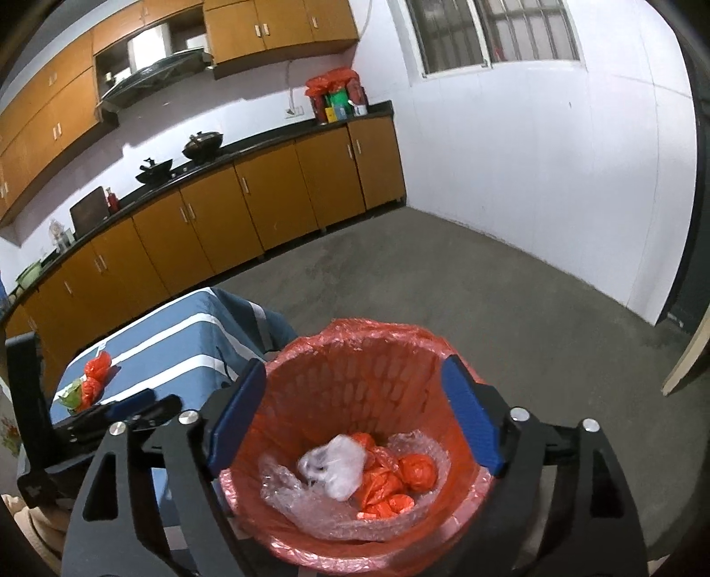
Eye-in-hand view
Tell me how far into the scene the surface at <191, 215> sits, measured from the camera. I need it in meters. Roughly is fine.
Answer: Approximately 1.5 m.
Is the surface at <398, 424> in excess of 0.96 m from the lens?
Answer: no
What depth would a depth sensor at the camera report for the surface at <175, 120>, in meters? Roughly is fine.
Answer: Approximately 1.5 m.
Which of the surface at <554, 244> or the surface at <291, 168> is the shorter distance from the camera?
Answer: The surface at <554, 244> is closest.
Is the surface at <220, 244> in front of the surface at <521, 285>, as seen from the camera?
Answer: no
